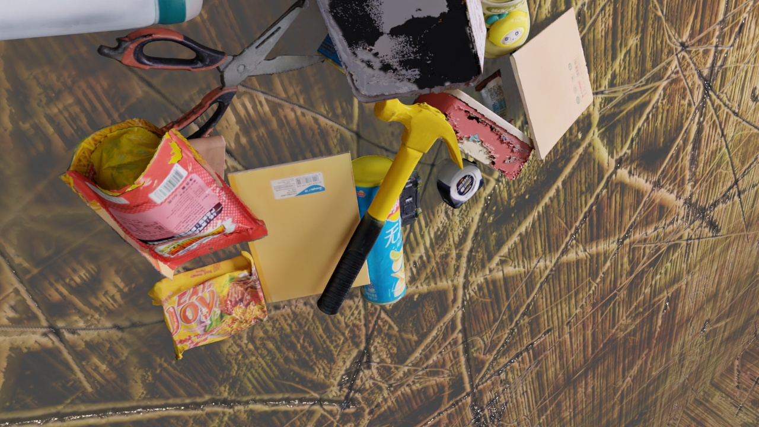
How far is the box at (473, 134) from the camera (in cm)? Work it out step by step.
Edge pixels: (419, 95), (523, 166)
Actual size across the line of sight ≈ 16.9 cm
Size in the image = √((523 - 419)² + (166 - 95)²) = 126 px
Focal length ≈ 540 px
Distance = focal length × actual size / size in the image = 540 × 16.9 / 126 = 72.4 cm
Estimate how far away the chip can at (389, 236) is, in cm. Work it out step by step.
Edge pixels: (373, 155), (386, 304)
Actual size across the line of sight ≈ 20.5 cm
Size in the image = √((386 - 373)² + (304 - 155)²) = 150 px
Distance = focal length × actual size / size in the image = 540 × 20.5 / 150 = 73.8 cm
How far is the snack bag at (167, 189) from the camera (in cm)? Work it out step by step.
Edge pixels: (104, 127), (229, 246)
Actual size across the line of sight ≈ 17.4 cm
Size in the image = √((229 - 104)² + (246 - 127)²) = 173 px
Distance = focal length × actual size / size in the image = 540 × 17.4 / 173 = 54.3 cm
